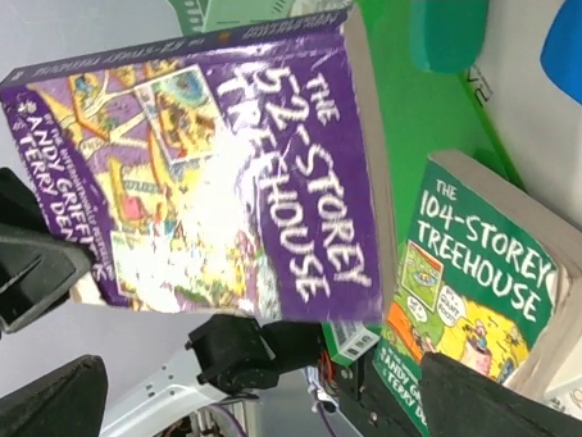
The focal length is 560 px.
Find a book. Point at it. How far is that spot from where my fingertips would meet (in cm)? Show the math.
Where the fingertips would meet: pixel (262, 363), depth ≈ 14.9 cm
Book: pixel (201, 140), depth ≈ 24.1 cm
Forward = object depth − fingertip depth = 24.1 − 14.9 = 9.2 cm
Right of the fingertips ≈ -2.7 cm
Down from the fingertips ≈ -8.5 cm
Straight-line distance = √(forward² + right² + down²) = √(9.2² + (-2.7)² + (-8.5)²) = 12.8 cm
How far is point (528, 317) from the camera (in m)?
0.298
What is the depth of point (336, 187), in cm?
22.6
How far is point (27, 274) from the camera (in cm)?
34.1
